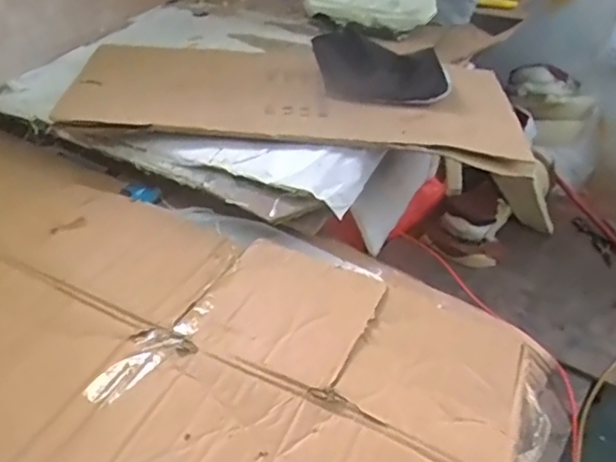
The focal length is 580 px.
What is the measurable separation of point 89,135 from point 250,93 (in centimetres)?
31.9

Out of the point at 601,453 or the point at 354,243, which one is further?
the point at 601,453

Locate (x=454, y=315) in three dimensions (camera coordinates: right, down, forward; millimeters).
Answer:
(214, 124, 854)

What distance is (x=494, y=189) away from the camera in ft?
6.21

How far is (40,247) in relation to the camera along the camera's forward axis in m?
0.84

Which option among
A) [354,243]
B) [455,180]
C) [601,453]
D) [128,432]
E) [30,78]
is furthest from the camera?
[455,180]

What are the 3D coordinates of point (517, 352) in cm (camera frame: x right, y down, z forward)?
(29.0, 16.8, 81.1)

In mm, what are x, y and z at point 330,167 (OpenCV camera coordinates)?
(39, -109, 997)

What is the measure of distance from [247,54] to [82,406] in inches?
33.63

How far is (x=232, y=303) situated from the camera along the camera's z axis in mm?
800

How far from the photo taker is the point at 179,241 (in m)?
0.92

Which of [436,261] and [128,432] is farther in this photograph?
[436,261]

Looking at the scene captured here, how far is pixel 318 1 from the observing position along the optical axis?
1.39 m

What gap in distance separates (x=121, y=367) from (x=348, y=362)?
0.923 ft

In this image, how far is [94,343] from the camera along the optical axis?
2.456 ft

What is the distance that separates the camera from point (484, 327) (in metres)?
0.84

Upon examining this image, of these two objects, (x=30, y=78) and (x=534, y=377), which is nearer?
(x=534, y=377)

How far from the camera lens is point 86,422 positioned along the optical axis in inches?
25.76

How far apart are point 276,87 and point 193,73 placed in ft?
0.57

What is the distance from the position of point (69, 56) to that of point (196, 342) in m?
0.84

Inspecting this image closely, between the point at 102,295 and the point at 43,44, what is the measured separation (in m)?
0.71

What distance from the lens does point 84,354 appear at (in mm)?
736

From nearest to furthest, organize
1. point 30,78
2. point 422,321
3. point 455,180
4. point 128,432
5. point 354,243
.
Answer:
point 128,432 < point 422,321 < point 354,243 < point 30,78 < point 455,180
